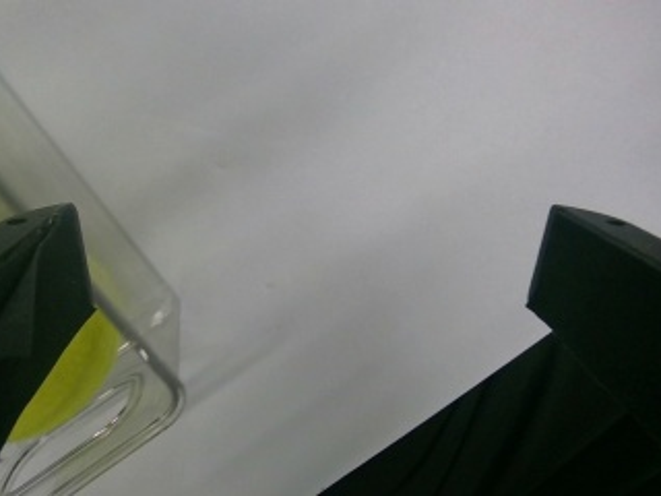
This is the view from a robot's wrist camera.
Say the depth of the surface at <203, 98>. Report lengths in cm.
17.4 cm

Taking 10 cm as the threshold, is the surface at <189, 350> beyond it from the camera? Answer yes or no.
yes

the surface at <600, 156> further than 10 cm from cam
Answer yes or no.
yes

What's the z-distance of the surface at <155, 25> from the camera? Report lengths in cm.
16.3 cm

Distance from camera to the surface at <447, 189>: does it exceed 28 cm? Answer yes or no.
no

